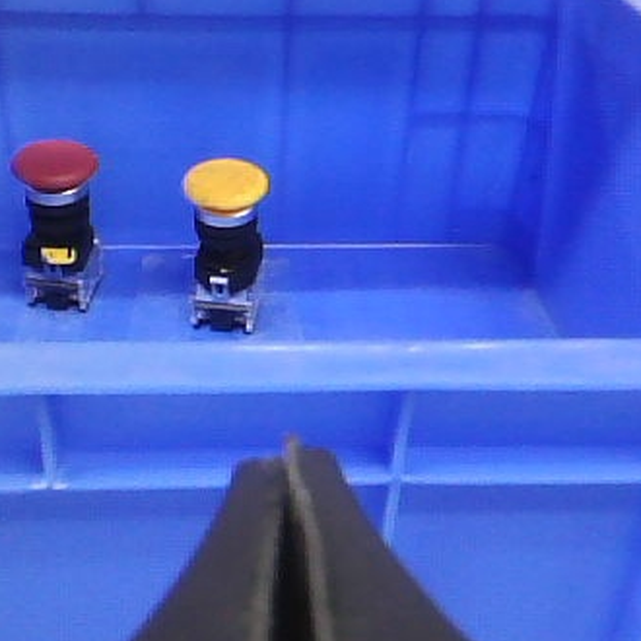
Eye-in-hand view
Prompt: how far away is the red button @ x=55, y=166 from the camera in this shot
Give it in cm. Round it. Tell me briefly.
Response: The red button @ x=55, y=166 sits 42 cm from the camera.

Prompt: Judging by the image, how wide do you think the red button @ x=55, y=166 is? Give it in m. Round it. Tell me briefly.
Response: The red button @ x=55, y=166 is roughly 0.04 m across.

